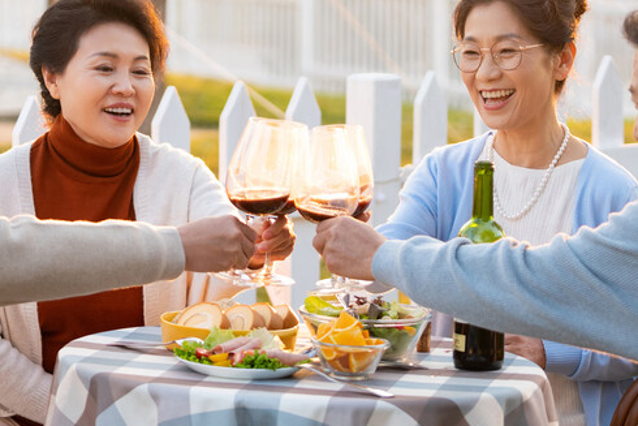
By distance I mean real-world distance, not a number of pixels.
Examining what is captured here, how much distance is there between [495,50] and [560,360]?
0.88 m

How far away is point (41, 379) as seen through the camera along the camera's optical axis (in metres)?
3.59

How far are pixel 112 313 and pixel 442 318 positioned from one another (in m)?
0.90

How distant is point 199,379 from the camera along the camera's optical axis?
2808mm

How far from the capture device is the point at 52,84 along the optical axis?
3.89 meters

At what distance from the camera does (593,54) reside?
610 inches

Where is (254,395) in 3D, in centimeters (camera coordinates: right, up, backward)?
(-13, -36, -271)

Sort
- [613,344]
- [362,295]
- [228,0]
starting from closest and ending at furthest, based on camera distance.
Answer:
1. [613,344]
2. [362,295]
3. [228,0]

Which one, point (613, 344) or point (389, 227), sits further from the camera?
point (389, 227)

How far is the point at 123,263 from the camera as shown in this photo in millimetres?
2879

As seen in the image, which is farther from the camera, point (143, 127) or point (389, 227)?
point (143, 127)

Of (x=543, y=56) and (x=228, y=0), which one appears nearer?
(x=543, y=56)

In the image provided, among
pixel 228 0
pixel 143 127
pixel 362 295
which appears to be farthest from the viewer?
pixel 228 0

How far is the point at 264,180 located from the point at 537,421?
2.45ft

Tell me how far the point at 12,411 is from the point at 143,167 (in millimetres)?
789

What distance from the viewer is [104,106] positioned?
149 inches

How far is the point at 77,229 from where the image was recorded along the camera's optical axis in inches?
112

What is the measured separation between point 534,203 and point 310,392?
127 cm

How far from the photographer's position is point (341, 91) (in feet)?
56.9

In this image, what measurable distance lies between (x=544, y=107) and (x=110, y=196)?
1229mm

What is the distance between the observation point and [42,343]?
368cm

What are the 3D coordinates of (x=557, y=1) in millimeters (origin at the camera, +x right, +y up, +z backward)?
(648, 573, -3771)

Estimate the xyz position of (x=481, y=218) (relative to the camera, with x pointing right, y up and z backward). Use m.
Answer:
(0.36, -0.01, -3.09)
